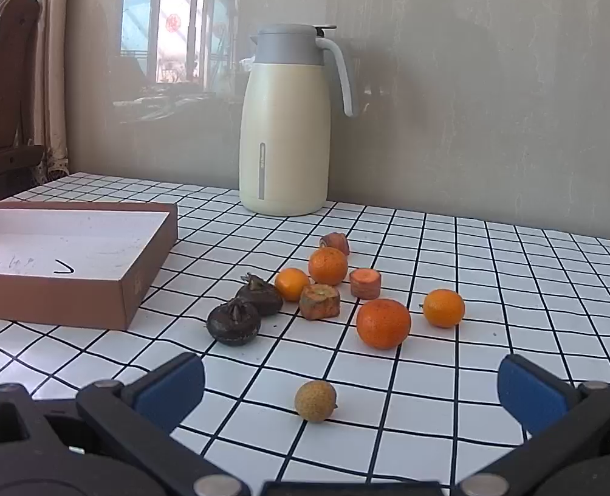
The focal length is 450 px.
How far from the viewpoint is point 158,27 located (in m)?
0.762

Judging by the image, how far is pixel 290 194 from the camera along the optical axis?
637mm

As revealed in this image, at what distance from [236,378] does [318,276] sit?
161 millimetres

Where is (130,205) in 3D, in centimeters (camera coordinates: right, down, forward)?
(-21.7, -5.3, 53.5)

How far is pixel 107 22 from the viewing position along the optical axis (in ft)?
2.593

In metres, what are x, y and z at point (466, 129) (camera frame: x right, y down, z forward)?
(0.249, -0.186, 0.660)

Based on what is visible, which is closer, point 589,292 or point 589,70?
point 589,292

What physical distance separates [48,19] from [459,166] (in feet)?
2.903

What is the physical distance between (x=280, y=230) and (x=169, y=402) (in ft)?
1.643

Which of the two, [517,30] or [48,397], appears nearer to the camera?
[48,397]

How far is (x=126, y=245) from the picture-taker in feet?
1.714

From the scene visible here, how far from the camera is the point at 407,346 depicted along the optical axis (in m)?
0.356

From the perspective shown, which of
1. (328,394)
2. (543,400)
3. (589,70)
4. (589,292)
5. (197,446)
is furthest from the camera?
(589,70)

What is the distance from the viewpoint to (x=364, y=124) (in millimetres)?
709

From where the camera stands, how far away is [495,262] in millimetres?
522

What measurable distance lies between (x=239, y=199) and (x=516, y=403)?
64.5cm

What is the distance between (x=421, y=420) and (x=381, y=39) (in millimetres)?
586

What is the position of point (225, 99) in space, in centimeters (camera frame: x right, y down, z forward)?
(-14.4, -26.0, 76.8)

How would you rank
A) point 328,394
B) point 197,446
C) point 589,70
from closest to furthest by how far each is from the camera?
1. point 197,446
2. point 328,394
3. point 589,70

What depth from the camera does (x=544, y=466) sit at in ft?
0.187

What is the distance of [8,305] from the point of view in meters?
0.349

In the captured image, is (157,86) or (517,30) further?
(157,86)

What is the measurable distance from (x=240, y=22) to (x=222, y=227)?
0.376 meters
